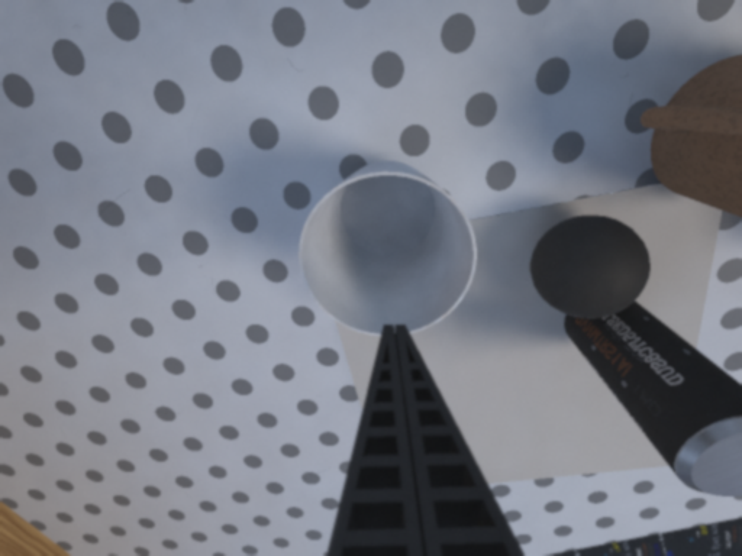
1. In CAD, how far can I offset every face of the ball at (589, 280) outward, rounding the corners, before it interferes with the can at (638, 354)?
Approx. 0.8 cm.
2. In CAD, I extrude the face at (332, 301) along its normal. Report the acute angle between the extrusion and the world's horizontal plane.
Approx. 4°.
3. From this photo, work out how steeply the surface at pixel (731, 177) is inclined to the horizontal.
Approx. 89°.
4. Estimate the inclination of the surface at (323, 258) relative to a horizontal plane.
Approx. 86°.
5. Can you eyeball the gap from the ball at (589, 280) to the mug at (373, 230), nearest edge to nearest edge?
Approx. 6.1 cm.
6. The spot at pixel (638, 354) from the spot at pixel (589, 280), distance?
Approx. 5.4 cm.
